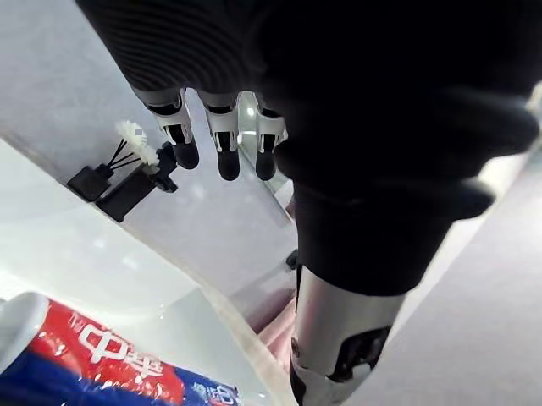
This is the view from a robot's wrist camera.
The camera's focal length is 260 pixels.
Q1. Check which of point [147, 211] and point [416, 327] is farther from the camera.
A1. Point [416, 327]

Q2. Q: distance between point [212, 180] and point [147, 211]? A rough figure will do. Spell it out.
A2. Fifteen centimetres

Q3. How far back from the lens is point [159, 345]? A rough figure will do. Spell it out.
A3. Thirty-eight centimetres

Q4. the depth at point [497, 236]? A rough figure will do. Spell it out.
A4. One hundred twenty-two centimetres

